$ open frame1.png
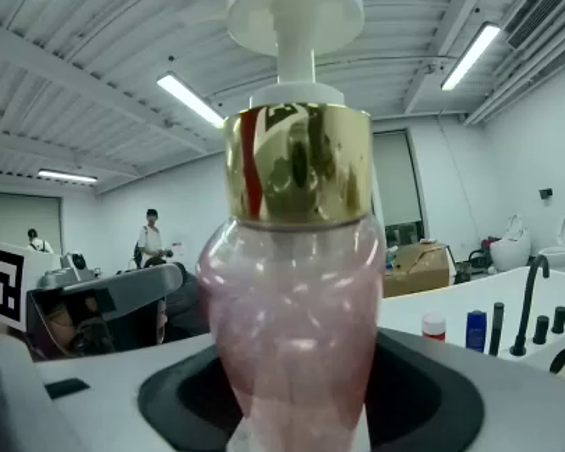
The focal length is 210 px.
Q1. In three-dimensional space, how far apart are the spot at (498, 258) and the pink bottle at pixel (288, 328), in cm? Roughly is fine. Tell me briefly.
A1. My estimate is 382 cm.

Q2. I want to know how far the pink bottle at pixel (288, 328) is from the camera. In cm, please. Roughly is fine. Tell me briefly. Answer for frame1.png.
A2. It's roughly 6 cm from the lens.

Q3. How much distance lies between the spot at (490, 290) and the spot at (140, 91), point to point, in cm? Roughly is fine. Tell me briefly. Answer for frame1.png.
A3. Somewhere around 390 cm.

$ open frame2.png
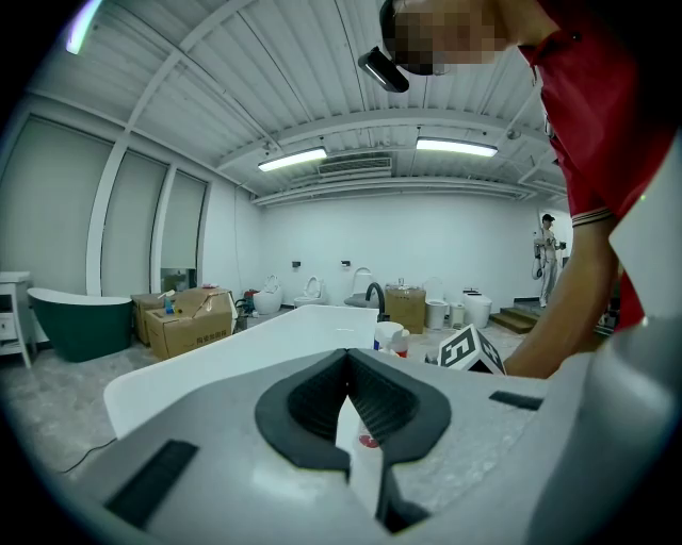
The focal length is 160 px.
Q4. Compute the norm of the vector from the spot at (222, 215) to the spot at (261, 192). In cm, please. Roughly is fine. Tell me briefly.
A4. The distance is about 121 cm.

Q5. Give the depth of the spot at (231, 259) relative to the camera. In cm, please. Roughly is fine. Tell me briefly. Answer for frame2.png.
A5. Close to 308 cm.

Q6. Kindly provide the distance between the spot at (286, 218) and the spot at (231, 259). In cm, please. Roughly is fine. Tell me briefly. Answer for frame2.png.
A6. Roughly 159 cm.

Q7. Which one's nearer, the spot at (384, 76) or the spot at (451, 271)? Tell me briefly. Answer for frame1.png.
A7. Closer: the spot at (451, 271)

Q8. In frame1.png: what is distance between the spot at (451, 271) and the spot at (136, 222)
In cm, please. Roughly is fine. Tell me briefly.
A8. Estimated: 611 cm.

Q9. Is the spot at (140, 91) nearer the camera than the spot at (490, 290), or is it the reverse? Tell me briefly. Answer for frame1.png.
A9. The spot at (490, 290).

